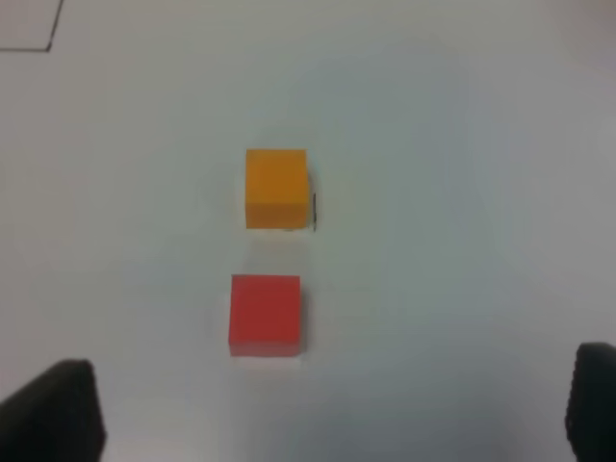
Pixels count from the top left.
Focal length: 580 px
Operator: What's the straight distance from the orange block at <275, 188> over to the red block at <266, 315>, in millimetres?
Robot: ~82 mm
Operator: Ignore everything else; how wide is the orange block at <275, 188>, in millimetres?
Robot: Around 40 mm across.
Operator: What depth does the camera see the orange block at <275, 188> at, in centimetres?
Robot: Estimated at 36.3 cm.
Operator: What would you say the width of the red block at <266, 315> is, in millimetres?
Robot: 41 mm or so.
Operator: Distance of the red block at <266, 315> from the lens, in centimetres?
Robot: The depth is 32.9 cm.
